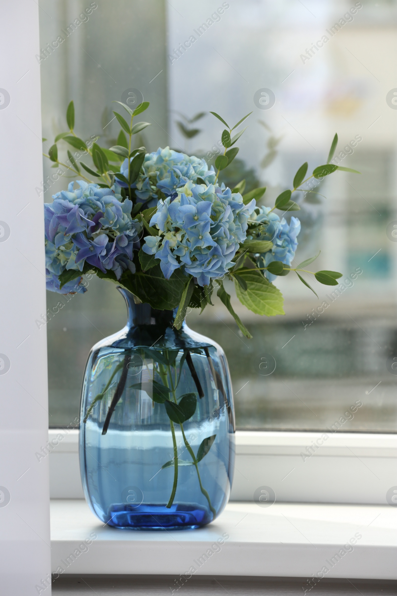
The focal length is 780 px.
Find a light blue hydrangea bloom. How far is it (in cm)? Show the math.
Pixel: (199, 231)
Edge pixels: (160, 263), (241, 196)
Size in the image = √((241 − 160)² + (263 − 196)²) = 105 px
Actual size ≈ 12.0 cm
Distance from the camera = focal length × actual size / size in the image = 780 × 12.0 / 105 = 89.1 cm
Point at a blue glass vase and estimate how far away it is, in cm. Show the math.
Pixel: (156, 425)
Edge pixels: (148, 304), (160, 527)
Size in the image = √((160 − 148)² + (527 − 304)²) = 223 px
Actual size ≈ 28.1 cm
Distance from the camera = focal length × actual size / size in the image = 780 × 28.1 / 223 = 98.3 cm
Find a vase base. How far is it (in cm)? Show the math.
Pixel: (158, 517)
Edge pixels: (108, 517), (212, 516)
Size in the image = √((212 − 108)² + (517 − 516)²) = 104 px
Actual size ≈ 13.2 cm
Distance from the camera = focal length × actual size / size in the image = 780 × 13.2 / 104 = 99.0 cm
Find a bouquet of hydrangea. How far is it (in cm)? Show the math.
Pixel: (171, 226)
Edge pixels: (45, 204), (340, 273)
Size in the image = √((340 − 45)² + (273 − 204)²) = 303 px
Actual size ≈ 36.7 cm
Distance from the camera = focal length × actual size / size in the image = 780 × 36.7 / 303 = 94.5 cm
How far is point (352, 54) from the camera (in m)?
1.191
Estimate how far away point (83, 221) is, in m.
0.918
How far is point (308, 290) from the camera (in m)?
1.198
